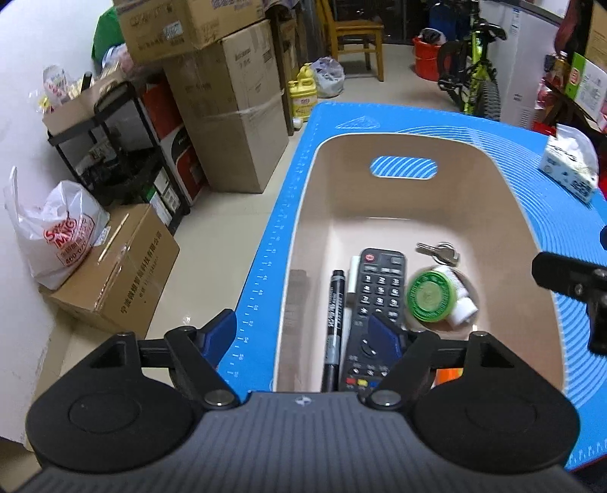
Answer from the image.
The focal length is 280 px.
The spot at [484, 269] has a depth from the camera of 274 millimetres.
Between the spot at [491, 132] and the spot at [268, 280], the more distant from the lens is the spot at [491, 132].
From where the picture was taken, the spot at [238, 193] is about 1144 millimetres away.
Measured in 3D, the distance from the spot at [484, 269] to the spot at [264, 72] is 1005 millimetres.
The range from the camera to the spot at [241, 178] is 1081 millimetres.
